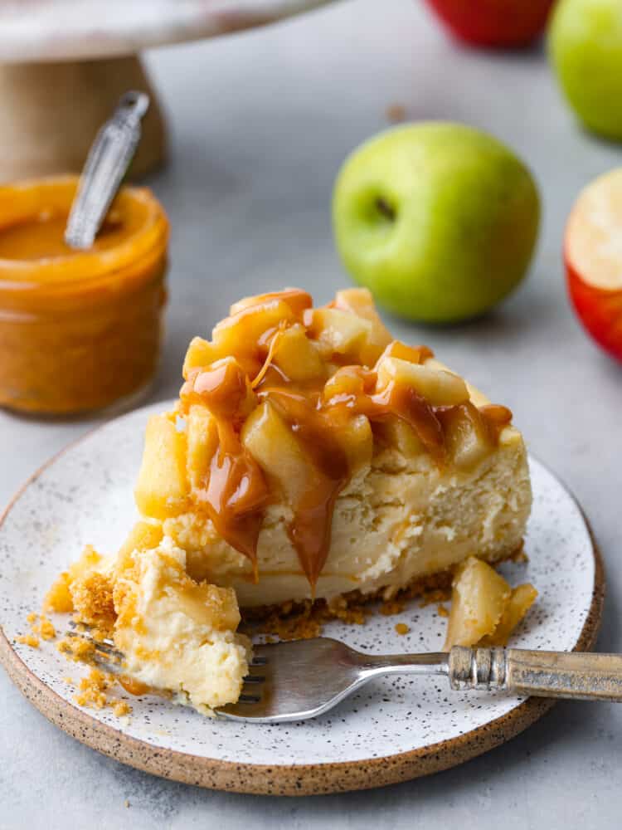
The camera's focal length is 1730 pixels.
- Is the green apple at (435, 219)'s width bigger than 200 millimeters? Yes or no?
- No.
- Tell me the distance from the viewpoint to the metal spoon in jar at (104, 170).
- 568 millimeters.
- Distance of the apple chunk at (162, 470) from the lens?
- 457 millimeters.
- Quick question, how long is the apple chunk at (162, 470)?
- 27 millimeters.
